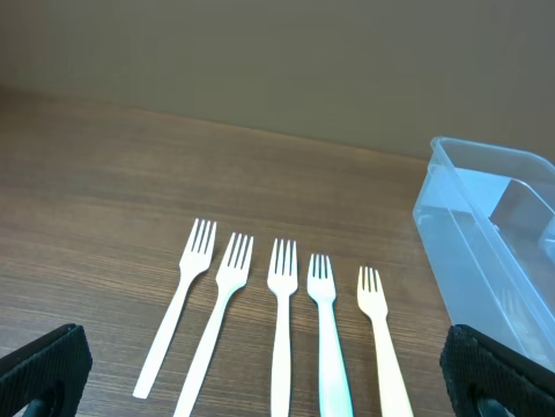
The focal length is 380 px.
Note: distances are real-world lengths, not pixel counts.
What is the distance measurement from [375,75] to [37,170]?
1.543 ft

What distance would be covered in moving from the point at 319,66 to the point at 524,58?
28.4 centimetres

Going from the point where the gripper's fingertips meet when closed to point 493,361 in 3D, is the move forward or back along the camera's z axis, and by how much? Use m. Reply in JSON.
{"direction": "back", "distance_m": 0.019}

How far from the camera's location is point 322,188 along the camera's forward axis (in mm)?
498

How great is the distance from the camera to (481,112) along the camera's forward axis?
1.889 feet

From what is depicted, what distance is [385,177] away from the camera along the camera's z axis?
1.797 ft

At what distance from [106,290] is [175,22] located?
414 millimetres

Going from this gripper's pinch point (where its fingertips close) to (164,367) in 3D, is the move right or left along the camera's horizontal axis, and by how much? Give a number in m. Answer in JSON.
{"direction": "left", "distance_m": 0.075}

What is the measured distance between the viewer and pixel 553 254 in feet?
1.44

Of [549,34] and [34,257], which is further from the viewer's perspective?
[549,34]

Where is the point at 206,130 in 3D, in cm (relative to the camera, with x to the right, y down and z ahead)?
(-11.2, -12.3, 59.0)

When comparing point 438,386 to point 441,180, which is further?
point 441,180

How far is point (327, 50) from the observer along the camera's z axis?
1.790 ft

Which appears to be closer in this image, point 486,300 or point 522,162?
point 486,300

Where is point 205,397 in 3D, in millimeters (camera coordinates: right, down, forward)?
(-48, 125, 246)

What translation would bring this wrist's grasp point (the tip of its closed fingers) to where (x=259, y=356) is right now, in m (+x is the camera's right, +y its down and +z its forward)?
(-0.010, 0.075, 0.183)

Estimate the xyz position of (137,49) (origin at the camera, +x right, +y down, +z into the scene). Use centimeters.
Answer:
(-21.6, -24.4, 56.9)

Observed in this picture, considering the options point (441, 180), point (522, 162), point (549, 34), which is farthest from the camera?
point (549, 34)

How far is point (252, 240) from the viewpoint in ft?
1.26

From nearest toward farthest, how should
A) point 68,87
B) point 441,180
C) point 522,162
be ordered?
point 441,180
point 522,162
point 68,87

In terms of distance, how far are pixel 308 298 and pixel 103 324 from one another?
168 millimetres

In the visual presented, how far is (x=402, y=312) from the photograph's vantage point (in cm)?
33.8

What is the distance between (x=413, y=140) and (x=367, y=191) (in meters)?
0.17

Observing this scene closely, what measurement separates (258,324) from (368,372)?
3.57 inches

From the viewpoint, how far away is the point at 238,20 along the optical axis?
534 millimetres

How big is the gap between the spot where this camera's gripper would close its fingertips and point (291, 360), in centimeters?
20.2

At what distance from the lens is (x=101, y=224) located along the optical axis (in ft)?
1.22
